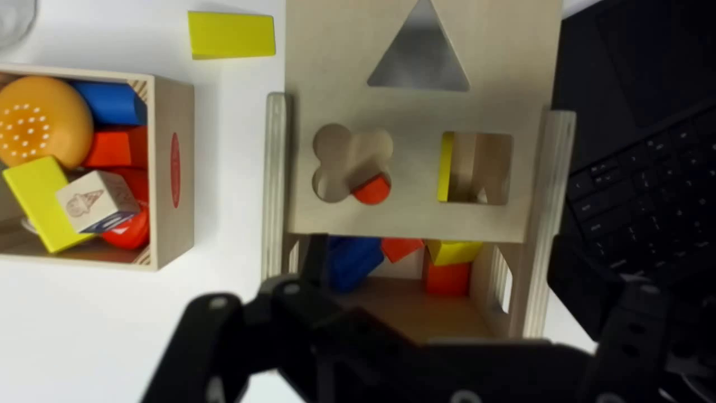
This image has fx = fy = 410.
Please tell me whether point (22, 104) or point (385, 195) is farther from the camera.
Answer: Point (22, 104)
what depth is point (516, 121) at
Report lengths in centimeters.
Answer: 18.5 cm
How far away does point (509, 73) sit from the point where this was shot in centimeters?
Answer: 18.1 cm
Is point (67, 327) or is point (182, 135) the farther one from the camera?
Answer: Point (67, 327)
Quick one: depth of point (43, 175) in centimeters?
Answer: 26.6 cm
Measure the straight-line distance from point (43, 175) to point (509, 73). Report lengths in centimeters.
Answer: 28.7 cm
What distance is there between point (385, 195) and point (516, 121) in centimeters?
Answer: 6.8 cm
